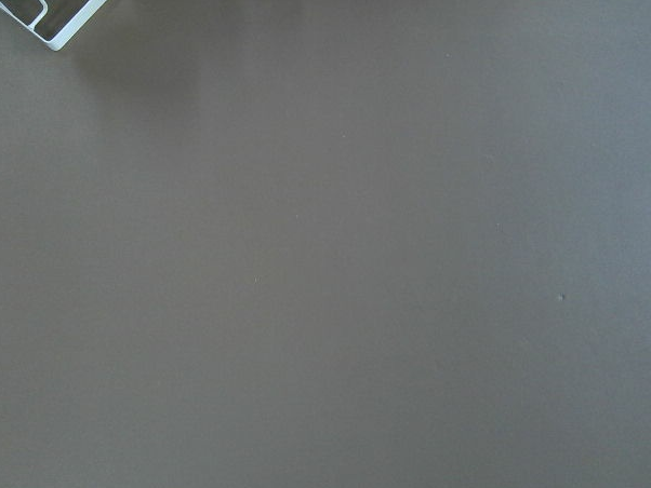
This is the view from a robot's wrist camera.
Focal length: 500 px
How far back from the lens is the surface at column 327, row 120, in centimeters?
45

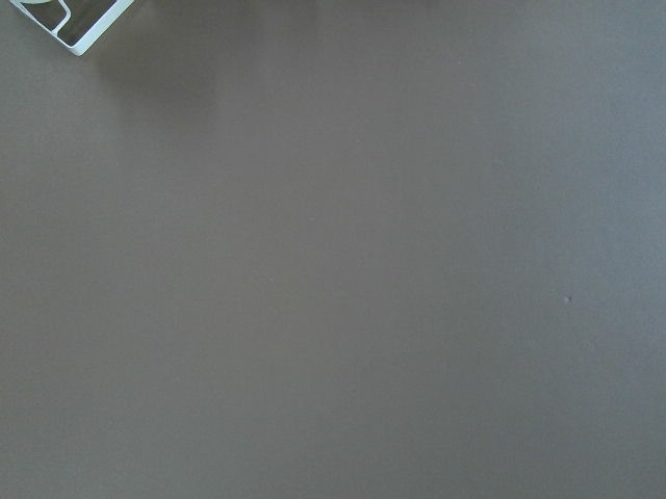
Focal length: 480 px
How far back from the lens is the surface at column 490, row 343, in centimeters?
42

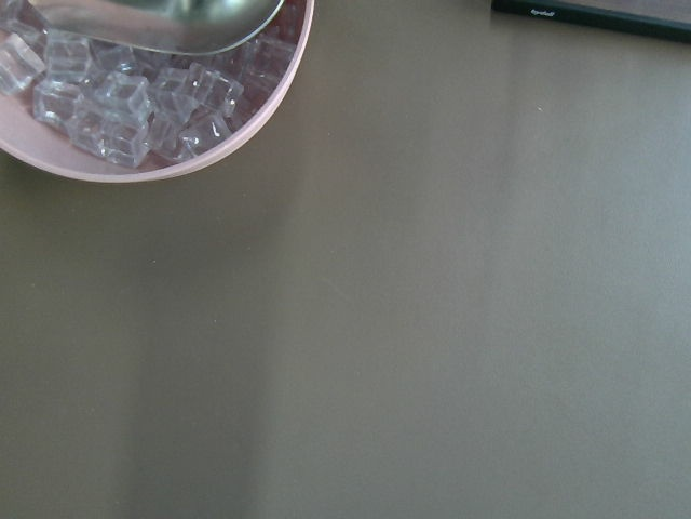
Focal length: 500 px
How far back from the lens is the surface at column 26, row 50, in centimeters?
28

